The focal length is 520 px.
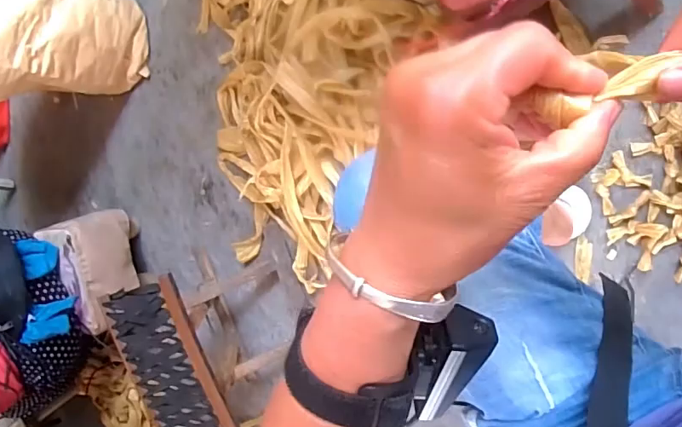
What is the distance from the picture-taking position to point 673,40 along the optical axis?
16.8 cm

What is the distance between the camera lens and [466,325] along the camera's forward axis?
256 millimetres

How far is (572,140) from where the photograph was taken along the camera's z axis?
18.0cm

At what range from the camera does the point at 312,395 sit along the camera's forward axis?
0.23 meters

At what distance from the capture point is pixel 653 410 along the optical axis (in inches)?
12.23

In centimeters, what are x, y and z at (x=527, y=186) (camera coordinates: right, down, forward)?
(6.6, -1.0, 17.9)

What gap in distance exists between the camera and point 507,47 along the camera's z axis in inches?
6.41

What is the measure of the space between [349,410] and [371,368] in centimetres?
2.6

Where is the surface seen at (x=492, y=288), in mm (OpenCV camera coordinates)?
(106, 53, 353)

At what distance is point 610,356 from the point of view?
0.36 meters

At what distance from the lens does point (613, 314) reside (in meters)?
0.39

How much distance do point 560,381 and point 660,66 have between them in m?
0.27

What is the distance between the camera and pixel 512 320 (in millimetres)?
356

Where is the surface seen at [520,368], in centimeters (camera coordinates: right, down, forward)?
(12.7, 11.4, 35.5)
